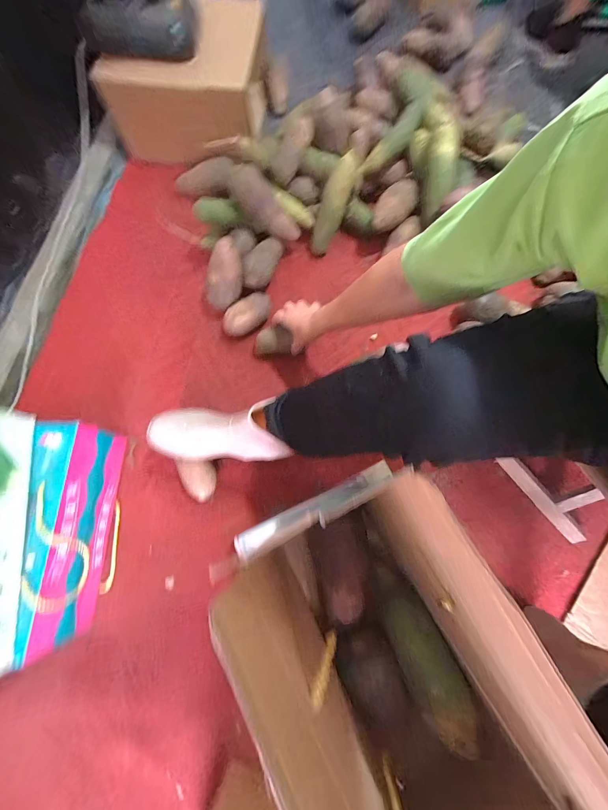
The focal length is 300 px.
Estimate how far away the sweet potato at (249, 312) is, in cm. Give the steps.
Endpoints: (223, 332), (270, 299)
Actual size ≈ 13.1 cm
Apparent size = √((270 - 223)² + (332 - 299)²) = 57 px
Distance = focal length · actual size / apparent size = 300 · 13.1 / 57 = 68.9 cm
